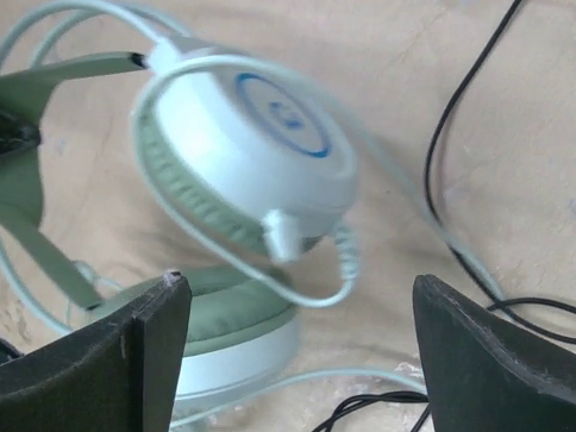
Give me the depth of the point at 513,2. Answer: 30.3 centimeters
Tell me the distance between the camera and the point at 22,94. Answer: 29.4 centimeters
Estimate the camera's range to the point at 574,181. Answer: 27.7 centimeters
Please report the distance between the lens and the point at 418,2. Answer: 33.0 centimeters
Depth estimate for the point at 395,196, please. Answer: 32.1 centimeters
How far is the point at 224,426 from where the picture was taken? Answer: 35.5 centimeters
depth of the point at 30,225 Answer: 30.9 centimeters
